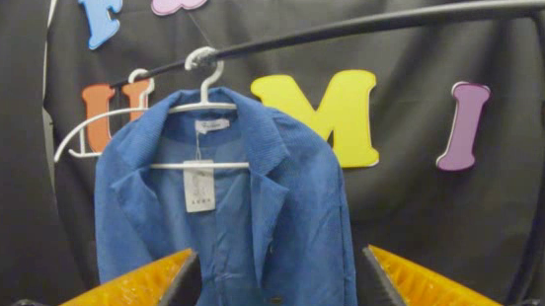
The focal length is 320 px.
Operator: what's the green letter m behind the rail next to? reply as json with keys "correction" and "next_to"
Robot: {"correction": "the letter m is yellow, not green", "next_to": "a purple letter i on its right"}
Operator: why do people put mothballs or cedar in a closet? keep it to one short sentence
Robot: they help keep moths from eating holes in clothes.
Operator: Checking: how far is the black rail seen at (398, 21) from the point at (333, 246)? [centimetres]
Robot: 35 centimeters.
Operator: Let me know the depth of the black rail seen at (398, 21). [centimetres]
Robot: 25 centimeters.
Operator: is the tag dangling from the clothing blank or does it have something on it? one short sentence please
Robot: it has small dark printing on it.
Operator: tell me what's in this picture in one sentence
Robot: a blue jacket hangs on a white hanger from a black rail, with colorful letters on a dark backdrop behind it and orange gripper fingers at the bottom.
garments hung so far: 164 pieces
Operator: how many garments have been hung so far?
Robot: 164 pieces
